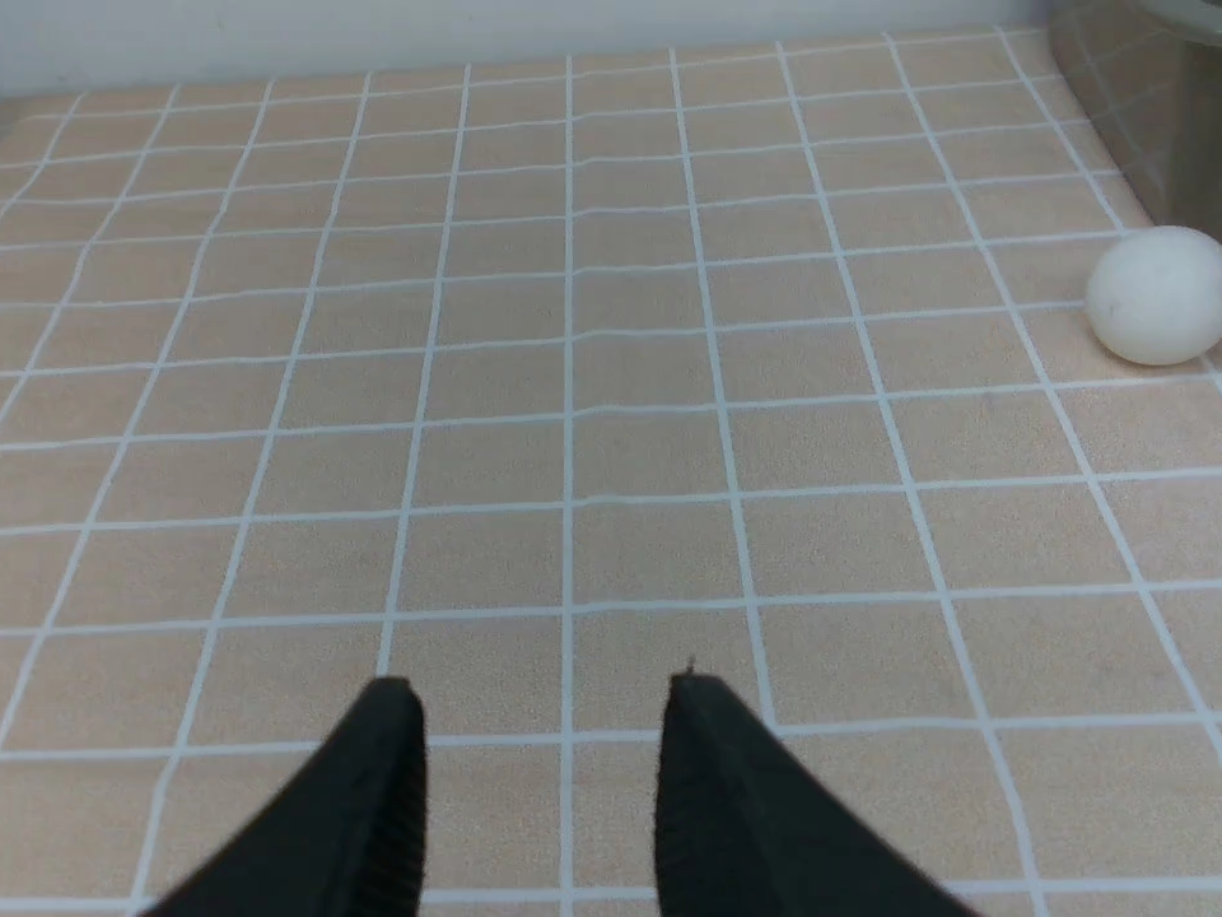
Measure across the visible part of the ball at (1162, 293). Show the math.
Real span ~ 4.0 cm
Edges: (1162, 226), (1162, 366)
Apparent span = 366 - 226 = 140 px
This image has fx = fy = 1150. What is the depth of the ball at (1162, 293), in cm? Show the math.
Distance from the camera = focal length * real span / apparent span = 1150 * 4.0 / 140 = 32.9 cm
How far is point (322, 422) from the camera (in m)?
0.37
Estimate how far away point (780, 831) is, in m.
0.09
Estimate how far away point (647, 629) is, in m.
0.29
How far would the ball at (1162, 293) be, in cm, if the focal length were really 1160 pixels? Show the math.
Distance from the camera = focal length * real span / apparent span = 1160 * 4.0 / 140 = 33.1 cm
